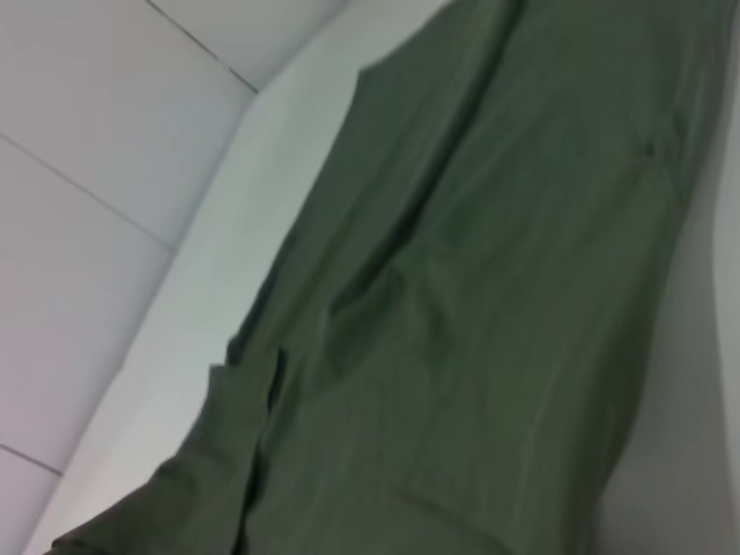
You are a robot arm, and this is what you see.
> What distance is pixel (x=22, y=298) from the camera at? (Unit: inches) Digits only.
39.1
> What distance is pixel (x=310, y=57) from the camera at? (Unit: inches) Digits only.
44.8
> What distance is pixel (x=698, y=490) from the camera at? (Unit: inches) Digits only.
9.9
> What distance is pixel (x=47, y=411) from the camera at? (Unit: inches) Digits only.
38.6
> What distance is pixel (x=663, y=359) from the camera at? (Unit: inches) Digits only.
11.4
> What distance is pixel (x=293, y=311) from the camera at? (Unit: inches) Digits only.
23.7
